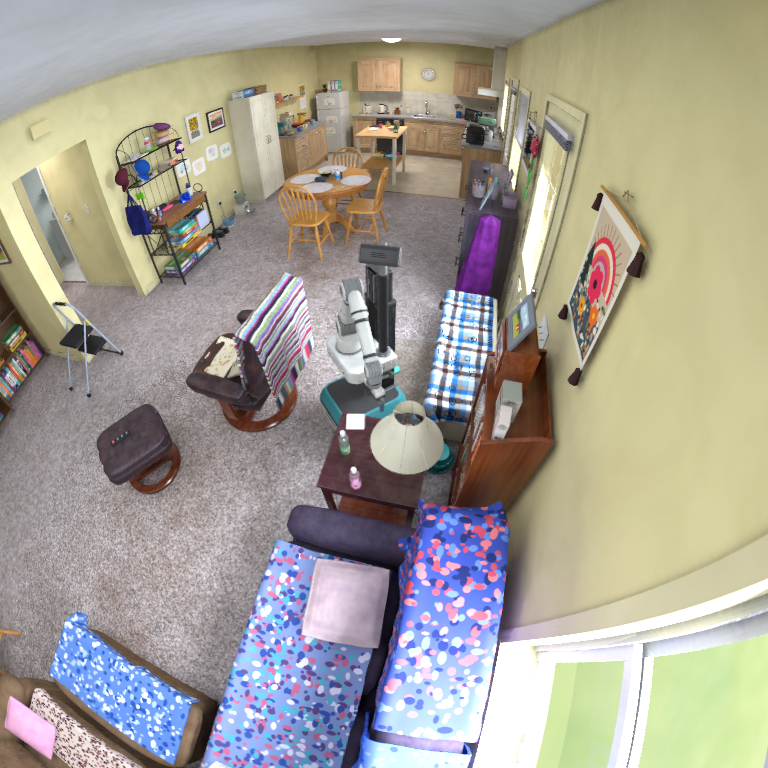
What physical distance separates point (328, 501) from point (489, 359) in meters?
1.10

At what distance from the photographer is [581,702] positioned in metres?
1.85

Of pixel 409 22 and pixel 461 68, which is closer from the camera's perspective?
pixel 409 22

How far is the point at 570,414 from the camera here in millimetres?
1114

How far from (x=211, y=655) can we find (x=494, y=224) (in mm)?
3493

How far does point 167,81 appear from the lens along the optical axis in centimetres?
286.1

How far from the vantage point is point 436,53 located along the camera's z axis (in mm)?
5473

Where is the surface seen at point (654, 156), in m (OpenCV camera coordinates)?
(0.648, -0.545, 0.607)

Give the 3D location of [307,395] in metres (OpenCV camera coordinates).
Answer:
(-0.588, 0.088, 2.823)

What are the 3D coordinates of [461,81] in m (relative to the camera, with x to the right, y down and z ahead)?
(1.555, -6.070, 5.634)

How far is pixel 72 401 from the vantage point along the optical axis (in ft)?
9.07

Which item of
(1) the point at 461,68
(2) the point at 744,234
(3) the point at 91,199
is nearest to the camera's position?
(2) the point at 744,234

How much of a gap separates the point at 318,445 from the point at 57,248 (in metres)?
6.55

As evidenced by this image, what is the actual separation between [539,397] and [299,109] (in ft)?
25.39

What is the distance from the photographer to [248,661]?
4.191 feet

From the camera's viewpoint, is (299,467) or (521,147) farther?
(521,147)

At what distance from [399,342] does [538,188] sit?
1700mm

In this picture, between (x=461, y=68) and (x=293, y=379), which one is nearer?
(x=293, y=379)

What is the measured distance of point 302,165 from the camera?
582.0 cm

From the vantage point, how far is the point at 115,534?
6.599 feet

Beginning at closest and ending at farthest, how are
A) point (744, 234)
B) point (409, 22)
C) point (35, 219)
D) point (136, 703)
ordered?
point (744, 234) < point (136, 703) < point (409, 22) < point (35, 219)

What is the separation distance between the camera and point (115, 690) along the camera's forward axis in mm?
1094

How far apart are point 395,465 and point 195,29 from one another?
114.65 inches
